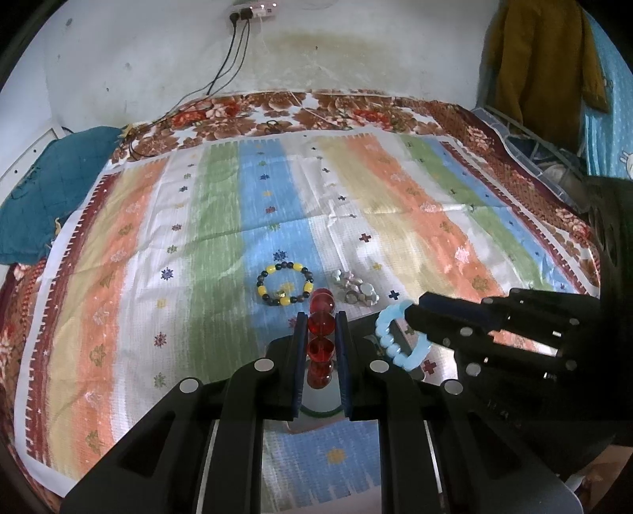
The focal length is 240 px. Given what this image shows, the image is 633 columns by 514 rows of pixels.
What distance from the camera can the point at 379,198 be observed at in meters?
0.485

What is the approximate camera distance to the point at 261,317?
1.015 ft

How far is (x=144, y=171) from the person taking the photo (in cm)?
52.9

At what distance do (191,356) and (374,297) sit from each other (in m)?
0.258

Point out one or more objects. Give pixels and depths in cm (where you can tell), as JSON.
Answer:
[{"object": "back wall", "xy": [234, 51]}, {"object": "teal pillow", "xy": [40, 190]}, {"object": "striped cloth", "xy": [222, 245], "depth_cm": 38.3}, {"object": "green ring", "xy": [321, 414]}]

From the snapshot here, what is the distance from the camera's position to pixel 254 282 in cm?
34.6

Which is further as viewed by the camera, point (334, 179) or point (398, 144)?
point (398, 144)

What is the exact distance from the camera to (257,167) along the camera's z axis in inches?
21.18

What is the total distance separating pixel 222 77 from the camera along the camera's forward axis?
67.6 centimetres

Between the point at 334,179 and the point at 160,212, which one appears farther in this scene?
the point at 334,179

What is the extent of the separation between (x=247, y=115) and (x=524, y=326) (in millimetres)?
933

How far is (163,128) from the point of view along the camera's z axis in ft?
2.159

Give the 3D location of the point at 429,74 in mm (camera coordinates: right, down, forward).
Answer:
(515, -882, 814)

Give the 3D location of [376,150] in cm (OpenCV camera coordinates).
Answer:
(16.5, -32.7, 65.4)

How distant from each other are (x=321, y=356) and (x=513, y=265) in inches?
19.90

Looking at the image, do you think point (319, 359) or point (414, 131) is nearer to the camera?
point (319, 359)

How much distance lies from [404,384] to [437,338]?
6.6 centimetres

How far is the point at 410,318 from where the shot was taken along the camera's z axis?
0.145 meters
